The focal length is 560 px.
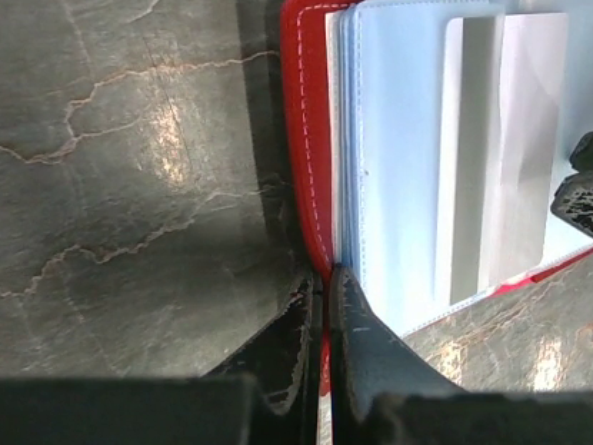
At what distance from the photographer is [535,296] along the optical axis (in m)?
0.216

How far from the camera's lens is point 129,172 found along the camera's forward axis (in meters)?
0.123

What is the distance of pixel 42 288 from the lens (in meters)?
0.121

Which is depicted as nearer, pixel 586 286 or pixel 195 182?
pixel 195 182

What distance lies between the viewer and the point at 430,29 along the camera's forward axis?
140 millimetres

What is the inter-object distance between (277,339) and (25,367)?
62 mm

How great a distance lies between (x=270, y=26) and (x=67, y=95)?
47 millimetres

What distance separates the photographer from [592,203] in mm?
154

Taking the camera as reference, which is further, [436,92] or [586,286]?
[586,286]

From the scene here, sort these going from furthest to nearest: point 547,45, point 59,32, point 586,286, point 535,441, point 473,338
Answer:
point 586,286
point 473,338
point 547,45
point 59,32
point 535,441

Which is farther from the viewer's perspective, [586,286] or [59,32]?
[586,286]

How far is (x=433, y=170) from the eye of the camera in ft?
0.503

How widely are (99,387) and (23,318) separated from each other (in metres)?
0.098

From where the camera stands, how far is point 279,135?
5.48 inches

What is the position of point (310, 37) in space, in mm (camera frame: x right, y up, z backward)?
(3, 41, -124)

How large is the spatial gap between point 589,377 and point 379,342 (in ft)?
0.696

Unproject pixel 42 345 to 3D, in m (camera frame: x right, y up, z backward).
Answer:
(-0.055, -0.027, -0.125)

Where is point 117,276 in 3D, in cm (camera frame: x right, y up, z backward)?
(-4.0, -1.2, -12.9)

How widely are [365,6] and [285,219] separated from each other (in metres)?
0.056

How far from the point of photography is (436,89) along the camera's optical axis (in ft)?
0.479

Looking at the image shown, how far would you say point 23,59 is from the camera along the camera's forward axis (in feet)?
0.353

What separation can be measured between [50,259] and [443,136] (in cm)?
10.2

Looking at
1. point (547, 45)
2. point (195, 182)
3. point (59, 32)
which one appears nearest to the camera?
point (59, 32)
